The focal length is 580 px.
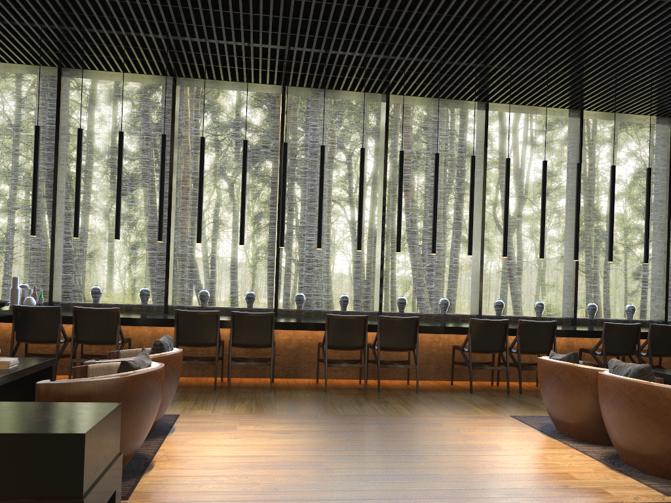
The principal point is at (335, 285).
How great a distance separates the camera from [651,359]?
6.73 meters

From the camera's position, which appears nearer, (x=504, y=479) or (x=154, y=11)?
(x=504, y=479)

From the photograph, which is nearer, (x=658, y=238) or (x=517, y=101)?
(x=517, y=101)

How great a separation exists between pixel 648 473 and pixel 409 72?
5760 millimetres

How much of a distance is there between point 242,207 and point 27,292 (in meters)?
2.74

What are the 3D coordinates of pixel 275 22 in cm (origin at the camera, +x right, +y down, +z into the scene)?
(-70, -306, 674)

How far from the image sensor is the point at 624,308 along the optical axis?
29.2 feet

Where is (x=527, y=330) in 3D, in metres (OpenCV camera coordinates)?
(2.18, 0.50, 6.56)

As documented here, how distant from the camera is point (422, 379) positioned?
7189 mm

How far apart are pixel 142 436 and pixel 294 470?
2.96 feet

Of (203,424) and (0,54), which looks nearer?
(203,424)

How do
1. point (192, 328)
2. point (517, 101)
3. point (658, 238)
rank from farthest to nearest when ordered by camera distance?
point (658, 238), point (517, 101), point (192, 328)

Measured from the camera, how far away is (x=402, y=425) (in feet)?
15.5

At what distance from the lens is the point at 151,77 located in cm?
801

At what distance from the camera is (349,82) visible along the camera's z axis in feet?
26.3

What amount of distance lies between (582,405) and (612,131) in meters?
6.13

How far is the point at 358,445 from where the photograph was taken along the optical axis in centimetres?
406

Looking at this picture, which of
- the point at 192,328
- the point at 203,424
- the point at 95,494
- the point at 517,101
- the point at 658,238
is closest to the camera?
the point at 95,494

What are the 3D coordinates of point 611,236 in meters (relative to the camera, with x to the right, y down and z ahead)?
(3.60, -0.65, 7.55)

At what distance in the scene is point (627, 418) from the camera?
3592 millimetres

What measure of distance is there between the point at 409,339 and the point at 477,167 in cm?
363

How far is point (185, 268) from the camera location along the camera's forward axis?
8043mm

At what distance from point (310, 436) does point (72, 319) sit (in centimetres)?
346
